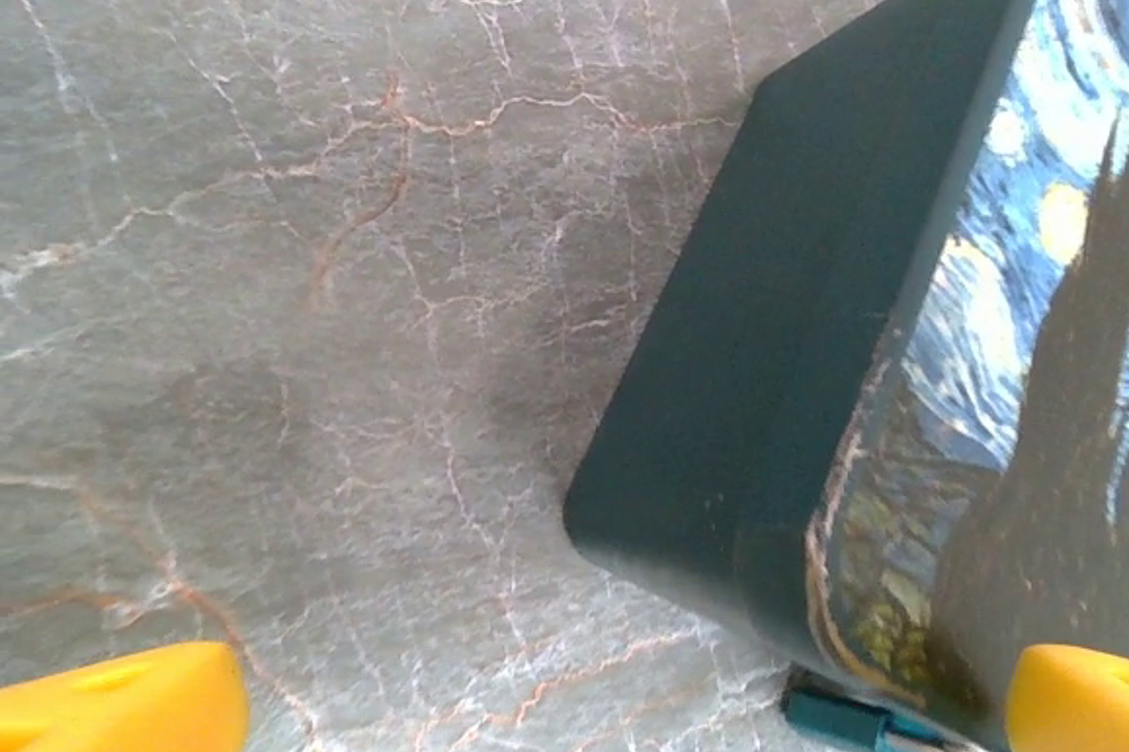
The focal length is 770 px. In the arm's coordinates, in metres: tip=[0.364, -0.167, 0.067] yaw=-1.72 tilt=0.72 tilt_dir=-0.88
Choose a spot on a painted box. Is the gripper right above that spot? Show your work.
Painted box: pixel (823, 317)
Spot straight below the gripper: (479, 602)
Gap right in the picture: about 0.025 m
Gap up in the picture: about 0.045 m
Picture right, in the arm's axes = (cos(yaw), sin(yaw)) = (cos(-1.72), sin(-1.72)) = (-0.149, -0.989)
Picture up, in the arm's axes = (-sin(yaw), cos(yaw)) = (0.989, -0.149)
Move = gap right * picture right + gap up * picture up = 0.025 * (-0.149, -0.989) + 0.045 * (0.989, -0.149) = (0.041, -0.031) m
New position = tip + move = (0.364, -0.167) + (0.041, -0.031) = (0.405, -0.198) m
Length of the move = sqrt(0.041^2 + (-0.031)^2) = 0.051 m
Lined up (within 0.02 m)? 0.051 >= 0.02, so no
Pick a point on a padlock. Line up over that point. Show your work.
Padlock: pixel (868, 727)
Spot straight below the gripper: (479, 602)
Gap right in the picture: about 0.073 m
Gap up in the picture: about -0.028 m
Picture right, in the arm's axes = (cos(yaw), sin(yaw)) = (cos(-1.72), sin(-1.72)) = (-0.149, -0.989)
Picture up, in the arm's axes = (-sin(yaw), cos(yaw)) = (0.989, -0.149)
Move = gap right * picture right + gap up * picture up = 0.073 * (-0.149, -0.989) + (-0.028) * (0.989, -0.149) = (-0.039, -0.068) m
New position = tip + move = (0.364, -0.167) + (-0.039, -0.068) = (0.325, -0.235) m
Length of the move = sqrt((-0.039)^2 + (-0.068)^2) = 0.078 m
Already lined up (within 0.02 m)? 0.078 >= 0.02, so no
